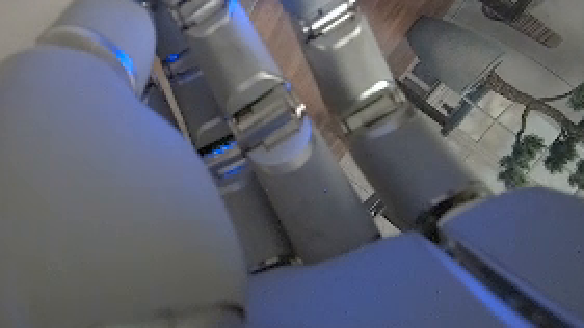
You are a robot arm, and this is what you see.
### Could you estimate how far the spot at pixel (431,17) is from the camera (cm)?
~78.6 cm.

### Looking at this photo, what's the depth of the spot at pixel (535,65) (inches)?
~30.4 in.

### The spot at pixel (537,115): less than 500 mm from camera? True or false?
False.

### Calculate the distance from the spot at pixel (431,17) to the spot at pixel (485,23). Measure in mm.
~69 mm.

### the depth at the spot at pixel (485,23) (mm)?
~774 mm.

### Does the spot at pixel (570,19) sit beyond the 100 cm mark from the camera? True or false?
False.

